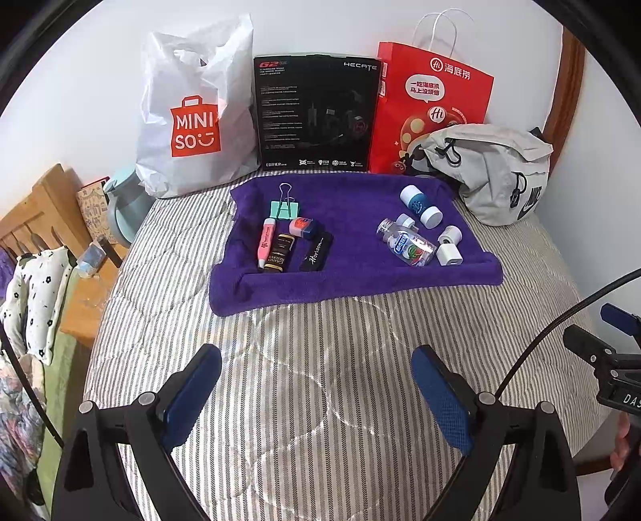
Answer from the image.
Input: Need to know if the purple towel at [353, 277] is further from the camera than the green binder clip at [285, 206].
Options: Yes | No
Output: No
Input: Need to know if the black stick at [317, 253] is further from the camera than the point at [344, 386].
Options: Yes | No
Output: Yes
Input: Need to know if the white charger at [450, 255] is further from the camera than the black headset box at [317, 116].
Options: Yes | No
Output: No
Input: Estimate depth: the red-blue eraser at [303, 227].
Options: 68.6 cm | 32.3 cm
Output: 32.3 cm
Input: What's the z-distance of the pink marker at [265, 243] from the camera?
Options: 31.6 cm | 134.8 cm | 65.2 cm | 15.3 cm
Output: 31.6 cm
Input: Please report the distance between the lens and the red paper bag at [433, 108].
Options: 32.2 cm | 273.1 cm | 65.6 cm | 133.9 cm
Output: 32.2 cm
Input: The white Miniso bag at [192, 128] — depth?
Options: 29.6 cm | 16.7 cm
Output: 29.6 cm
